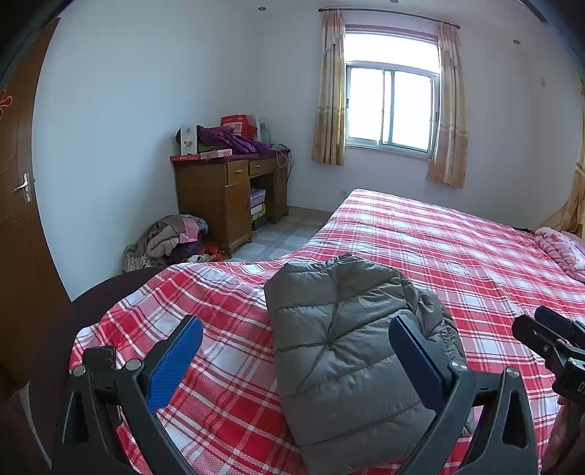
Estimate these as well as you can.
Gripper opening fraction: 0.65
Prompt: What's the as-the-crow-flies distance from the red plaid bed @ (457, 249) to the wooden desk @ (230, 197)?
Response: 4.9 feet

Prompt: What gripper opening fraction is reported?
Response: 0.65

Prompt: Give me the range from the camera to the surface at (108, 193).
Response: 3.7 feet

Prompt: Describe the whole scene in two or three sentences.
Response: This is a bedroom with pale walls, a bright window with beige curtains and a bed covered in a red and white checked cover. A grey quilted garment is spread out on the bed in front of the gripper. A wooden desk with various items on it stands in the far corner, and there is a brown door on the left.

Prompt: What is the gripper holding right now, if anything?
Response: Nothing; it is empty.

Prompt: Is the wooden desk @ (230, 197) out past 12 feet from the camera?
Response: nope

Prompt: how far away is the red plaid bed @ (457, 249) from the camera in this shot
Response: 2.3 feet

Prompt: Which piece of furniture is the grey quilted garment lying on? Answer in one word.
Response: Bed

